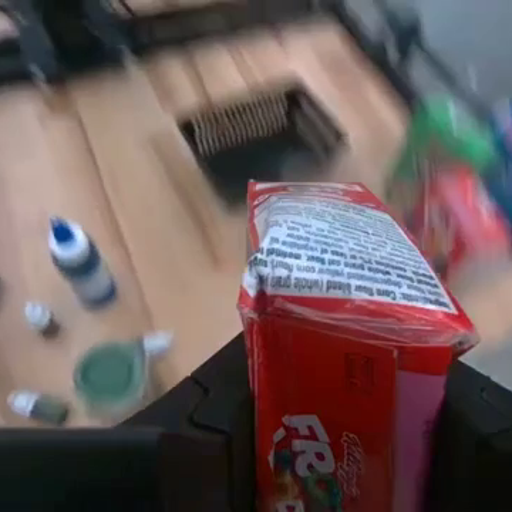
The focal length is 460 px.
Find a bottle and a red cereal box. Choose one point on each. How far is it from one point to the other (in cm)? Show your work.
Bottle: at (73, 249), depth: about 35.4 cm
Red cereal box: at (357, 322), depth: about 6.7 cm
Gap across the image: about 17.7 cm
Depth gap = 35.4 - 6.7 = 28.7 cm
Total distance = sqrt(gap across the image^2 + depth gap^2) = sqrt(17.7^2 + 28.7^2) = 33.7 cm
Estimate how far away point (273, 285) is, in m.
0.070
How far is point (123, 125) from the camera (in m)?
0.542
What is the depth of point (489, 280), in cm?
48.5
